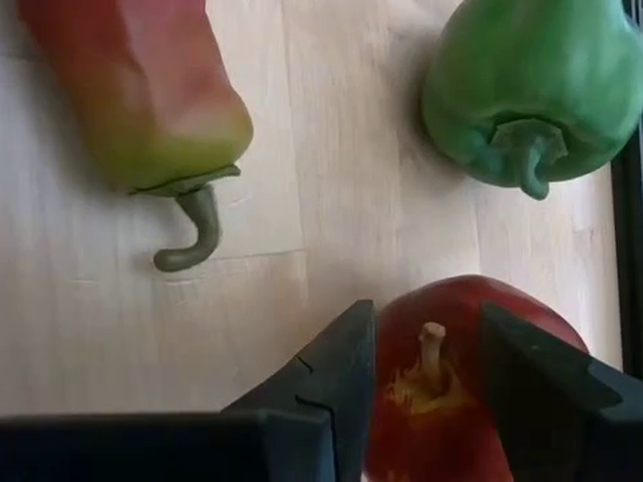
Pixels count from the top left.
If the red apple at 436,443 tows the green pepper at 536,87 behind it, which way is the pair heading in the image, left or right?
left
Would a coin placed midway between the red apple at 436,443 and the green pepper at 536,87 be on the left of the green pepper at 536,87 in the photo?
yes
